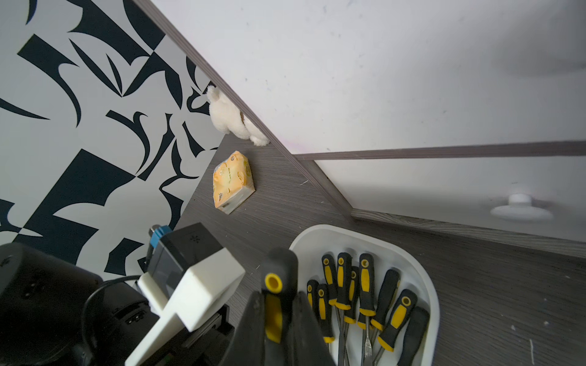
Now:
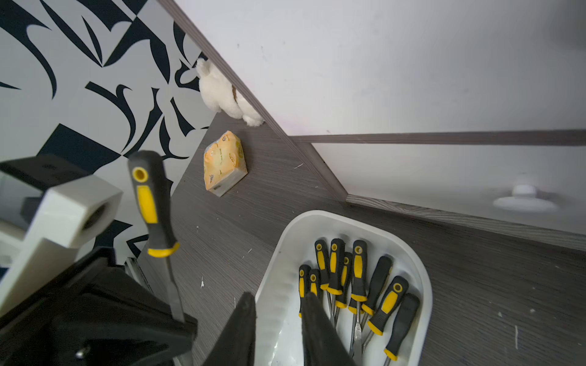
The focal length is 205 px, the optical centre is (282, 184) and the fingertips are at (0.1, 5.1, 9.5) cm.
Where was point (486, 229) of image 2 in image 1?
[491, 239]
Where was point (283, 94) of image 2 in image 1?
[285, 118]
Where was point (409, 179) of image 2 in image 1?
[408, 191]
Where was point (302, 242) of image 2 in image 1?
[309, 257]
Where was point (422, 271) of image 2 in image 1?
[428, 284]
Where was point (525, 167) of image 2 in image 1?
[516, 177]
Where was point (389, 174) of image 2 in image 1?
[389, 187]
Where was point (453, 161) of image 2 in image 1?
[447, 173]
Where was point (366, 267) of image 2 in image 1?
[373, 280]
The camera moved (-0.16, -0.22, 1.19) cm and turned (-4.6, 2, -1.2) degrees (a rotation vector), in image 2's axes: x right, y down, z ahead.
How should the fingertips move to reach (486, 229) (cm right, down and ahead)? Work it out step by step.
Same point in image 1: (491, 239)
Lens distortion: small
Without the rotation = (491, 239) rotated by (4.6, -2, 1.2) degrees = (472, 224)
Parallax in x = 472 − 486 = -14 px
Pixels from centre = 472 − 282 = 190 px
Depth = (focal length × move right − pixels from centre × move ahead) / parallax = (205 × (-0.16) − 190 × 1.19) / (-14) = (-32.8 − 226.1) / (-14) = -258.9 / (-14) = 18.5 cm
Right of the camera ≈ 18.5 cm
Down from the camera ≈ 3.8 cm
Offset = (right, down, depth) − fingertips = (18.5, 3.8, 18.5) − (0.1, 5.1, 9.5) = (18.4, -1.3, 9.0) cm
If I closed now, would that point be between the fingertips? no
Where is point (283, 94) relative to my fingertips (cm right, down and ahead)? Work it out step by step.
Same point in image 1: (285, 118)
Lens distortion: small
Without the rotation = (285, 118) rotated by (4.6, -2, 1.2) degrees = (279, 99)
Parallax in y = 99 − 94 = 5 px, too small to triangulate
Depth ≈ 13.0 cm
Right of the camera ≈ 0.1 cm
Down from the camera ≈ -5.4 cm
Offset = (right, down, depth) − fingertips = (0.1, -5.4, 13.0) − (0.1, 5.1, 9.5) = (0.0, -10.5, 3.5) cm
If I closed now, would that point be between the fingertips? no
